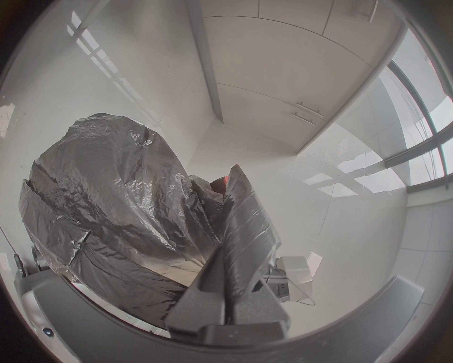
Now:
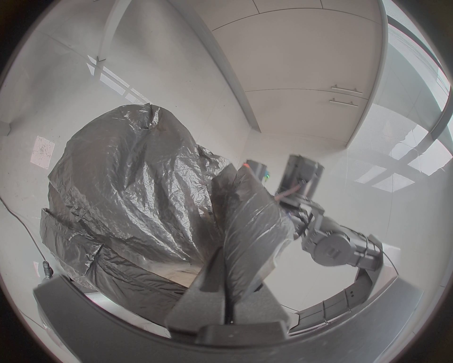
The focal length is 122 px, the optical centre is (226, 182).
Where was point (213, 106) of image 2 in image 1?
[182, 91]
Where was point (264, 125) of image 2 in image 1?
[227, 118]
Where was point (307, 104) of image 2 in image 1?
[271, 110]
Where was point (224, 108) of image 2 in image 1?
[193, 94]
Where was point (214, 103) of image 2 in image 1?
[184, 88]
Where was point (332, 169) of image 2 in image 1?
[280, 169]
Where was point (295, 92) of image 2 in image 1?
[263, 97]
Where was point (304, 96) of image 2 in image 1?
[270, 103]
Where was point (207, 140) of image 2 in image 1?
[167, 125]
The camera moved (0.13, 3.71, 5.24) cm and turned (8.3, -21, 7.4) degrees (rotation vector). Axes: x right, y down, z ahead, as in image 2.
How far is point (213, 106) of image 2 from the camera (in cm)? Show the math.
In image 1: (182, 91)
Lens distortion: too large to triangulate
Depth by eye: about 61.2 cm
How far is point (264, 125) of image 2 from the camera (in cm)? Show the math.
In image 1: (227, 118)
Lens distortion: small
Corrected for the turn = (227, 118) rotated by (-8.3, 21, -7.4) degrees = (265, 134)
Parallax in y = 134 - 125 = 9 px, too small to triangulate
Depth by eye: about 85.7 cm
